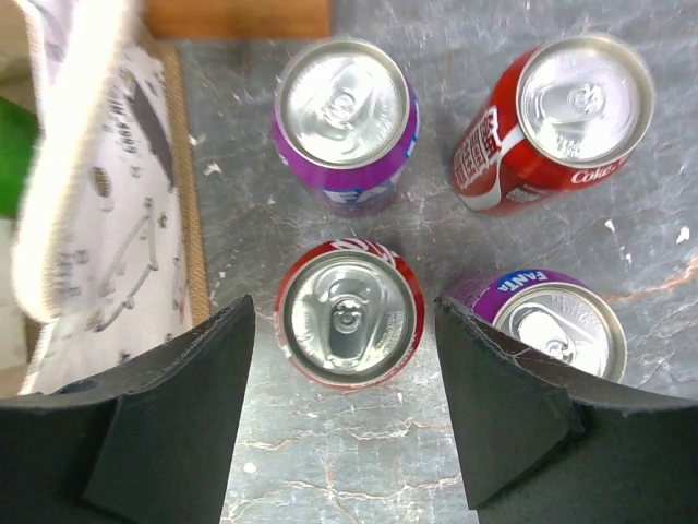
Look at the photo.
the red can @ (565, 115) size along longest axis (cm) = 10
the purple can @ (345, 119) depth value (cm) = 17
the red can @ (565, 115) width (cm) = 6
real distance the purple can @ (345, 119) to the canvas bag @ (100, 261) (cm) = 11
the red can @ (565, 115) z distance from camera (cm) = 17
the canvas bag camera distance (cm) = 16
